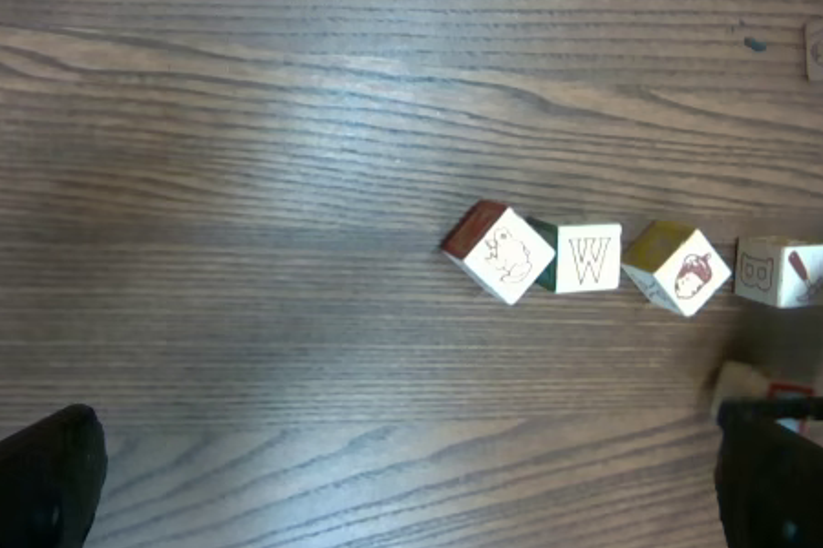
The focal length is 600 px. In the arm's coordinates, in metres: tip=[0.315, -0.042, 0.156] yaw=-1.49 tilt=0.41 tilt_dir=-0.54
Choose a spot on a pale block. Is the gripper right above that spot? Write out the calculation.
Pale block: at (785, 265)
Where the gripper would land: (306, 261)
Offset right in the image ≈ 0.222 m
Offset up in the image ≈ -0.005 m
Image right, in the arm's axes = (cos(yaw), sin(yaw)) = (cos(-1.49), sin(-1.49)) = (0.081, -0.997)
Image up, in the arm's axes = (-sin(yaw), cos(yaw)) = (0.997, 0.081)
Move = offset right × image right + offset up × image up = 0.222 × (0.081, -0.997) + (-0.005) × (0.997, 0.081) = (0.013, -0.222) m
New position = tip + move = (0.315, -0.042) + (0.013, -0.222) = (0.328, -0.264) m
Length of the move = √(0.013² + (-0.222)²) = 0.222 m
Lined up (within 0.02 m)? 0.222 ≥ 0.02, so no
